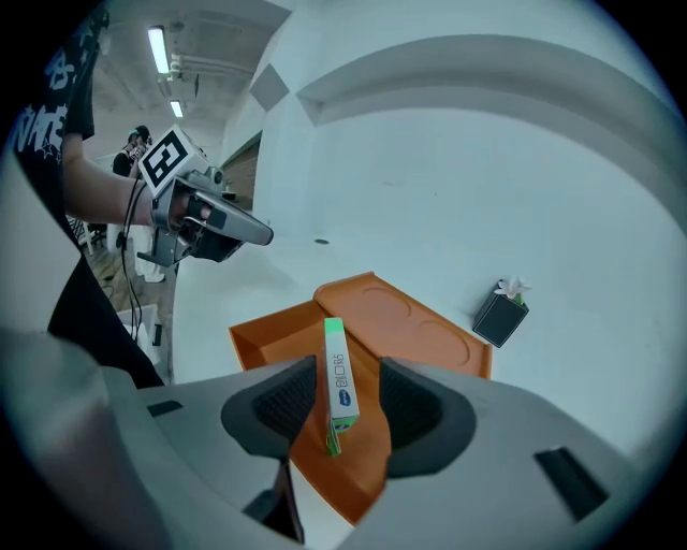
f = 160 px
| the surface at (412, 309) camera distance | 304 millimetres. |
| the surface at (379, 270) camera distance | 674 millimetres. |
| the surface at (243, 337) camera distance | 206 millimetres. |
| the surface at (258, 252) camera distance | 549 millimetres. |
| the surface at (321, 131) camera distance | 837 millimetres. |
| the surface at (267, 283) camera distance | 414 millimetres. |
